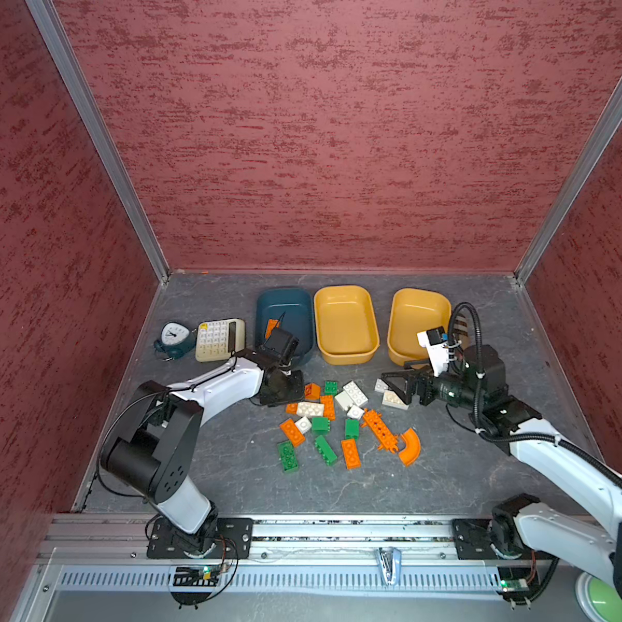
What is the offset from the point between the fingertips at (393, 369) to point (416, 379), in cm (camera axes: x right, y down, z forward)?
2.7, 0.3, -9.2
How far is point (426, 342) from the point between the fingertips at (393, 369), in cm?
11.0
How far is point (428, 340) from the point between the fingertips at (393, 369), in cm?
11.6
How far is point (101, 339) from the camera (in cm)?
94.7
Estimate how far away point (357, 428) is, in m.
0.875
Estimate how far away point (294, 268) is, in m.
1.287
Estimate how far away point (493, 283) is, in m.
1.237
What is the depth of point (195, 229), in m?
1.157
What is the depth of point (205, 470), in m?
0.843
